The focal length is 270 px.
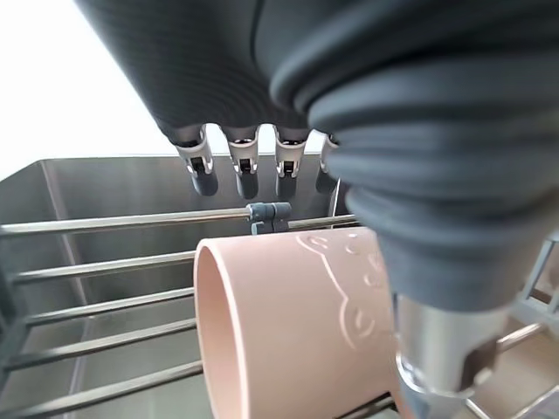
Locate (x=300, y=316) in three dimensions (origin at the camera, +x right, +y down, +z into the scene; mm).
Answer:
(4, 25, 76)

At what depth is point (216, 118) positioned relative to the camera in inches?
3.79

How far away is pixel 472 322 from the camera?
0.203 feet

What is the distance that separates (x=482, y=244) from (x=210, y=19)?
0.251 ft

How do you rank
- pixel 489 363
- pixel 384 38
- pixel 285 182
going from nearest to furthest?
pixel 384 38, pixel 489 363, pixel 285 182

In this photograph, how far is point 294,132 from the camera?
14.0 cm

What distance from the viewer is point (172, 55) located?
0.073 meters

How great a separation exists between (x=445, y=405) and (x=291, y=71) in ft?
0.305

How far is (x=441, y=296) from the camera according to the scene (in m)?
0.061

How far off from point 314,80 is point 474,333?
69mm

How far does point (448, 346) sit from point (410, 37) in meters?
0.066

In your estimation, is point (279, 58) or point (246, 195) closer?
point (279, 58)

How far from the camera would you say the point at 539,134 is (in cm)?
4.8

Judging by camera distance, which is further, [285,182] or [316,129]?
[285,182]

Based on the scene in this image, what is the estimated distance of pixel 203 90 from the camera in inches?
3.36

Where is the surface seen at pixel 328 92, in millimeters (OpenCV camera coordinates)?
(10, -31, 65)

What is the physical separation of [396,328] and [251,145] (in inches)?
5.20

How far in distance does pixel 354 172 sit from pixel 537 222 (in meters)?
0.038

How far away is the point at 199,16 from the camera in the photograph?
0.061 metres

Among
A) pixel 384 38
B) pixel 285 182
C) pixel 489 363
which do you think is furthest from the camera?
pixel 285 182

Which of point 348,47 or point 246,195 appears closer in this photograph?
point 348,47

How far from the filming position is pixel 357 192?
0.072 meters

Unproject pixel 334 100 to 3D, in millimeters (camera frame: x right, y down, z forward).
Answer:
(11, -29, 63)
